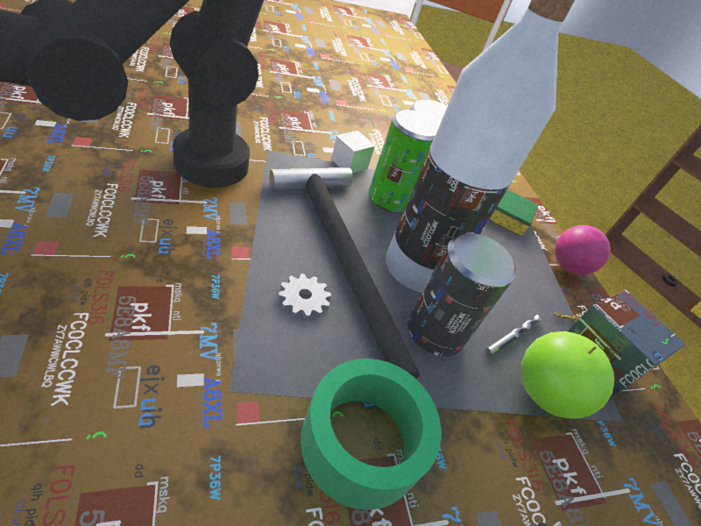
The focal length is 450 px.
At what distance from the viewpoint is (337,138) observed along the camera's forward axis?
25.66 inches

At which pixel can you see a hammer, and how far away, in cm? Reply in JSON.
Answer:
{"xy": [348, 255], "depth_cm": 51.2}

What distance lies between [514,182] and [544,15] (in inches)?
17.25

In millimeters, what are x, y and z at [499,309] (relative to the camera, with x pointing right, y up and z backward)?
(179, -55, -544)

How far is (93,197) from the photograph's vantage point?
514 mm

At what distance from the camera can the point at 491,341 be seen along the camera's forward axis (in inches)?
19.91

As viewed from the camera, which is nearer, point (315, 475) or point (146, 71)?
point (315, 475)

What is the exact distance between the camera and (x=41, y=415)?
347 millimetres

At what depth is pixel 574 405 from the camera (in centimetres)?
41.3

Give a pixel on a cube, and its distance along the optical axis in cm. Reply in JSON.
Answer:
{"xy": [352, 152], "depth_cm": 63.8}

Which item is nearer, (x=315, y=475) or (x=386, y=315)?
(x=315, y=475)

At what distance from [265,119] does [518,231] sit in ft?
1.38

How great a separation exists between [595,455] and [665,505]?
69 millimetres

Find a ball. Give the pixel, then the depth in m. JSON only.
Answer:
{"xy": [582, 250], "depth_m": 0.581}

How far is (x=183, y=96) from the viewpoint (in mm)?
704

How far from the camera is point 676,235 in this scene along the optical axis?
2046mm

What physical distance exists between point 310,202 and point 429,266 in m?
0.19

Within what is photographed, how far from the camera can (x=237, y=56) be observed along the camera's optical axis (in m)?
0.47

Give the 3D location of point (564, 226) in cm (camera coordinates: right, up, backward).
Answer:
(112.1, 19.0, -237.2)

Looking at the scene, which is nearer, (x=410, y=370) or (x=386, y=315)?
(x=410, y=370)
